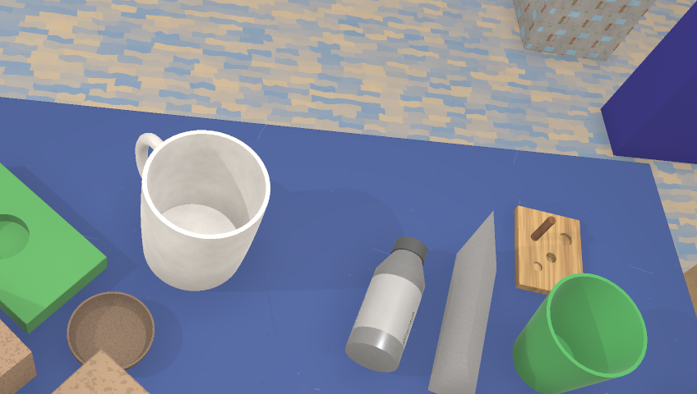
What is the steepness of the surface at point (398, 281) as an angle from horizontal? 11 degrees.
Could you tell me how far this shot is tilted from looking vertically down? 34 degrees.
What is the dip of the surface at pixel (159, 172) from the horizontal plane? 88 degrees.
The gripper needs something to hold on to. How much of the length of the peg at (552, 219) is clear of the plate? 1.4 inches.
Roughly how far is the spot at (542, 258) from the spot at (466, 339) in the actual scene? 6.9 inches.
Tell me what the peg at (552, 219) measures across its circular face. 0.3 inches.
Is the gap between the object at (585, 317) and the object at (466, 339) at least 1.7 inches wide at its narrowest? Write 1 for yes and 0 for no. 0
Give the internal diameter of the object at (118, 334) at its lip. 2.4 inches.
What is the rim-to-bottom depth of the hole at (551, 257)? 0.3 inches.
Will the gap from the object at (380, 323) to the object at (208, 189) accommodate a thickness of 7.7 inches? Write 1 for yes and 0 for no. 0
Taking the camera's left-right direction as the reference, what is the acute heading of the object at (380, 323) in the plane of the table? 70 degrees.
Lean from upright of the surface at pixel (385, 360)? 0 degrees.
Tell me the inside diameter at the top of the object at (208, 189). 3.4 inches.
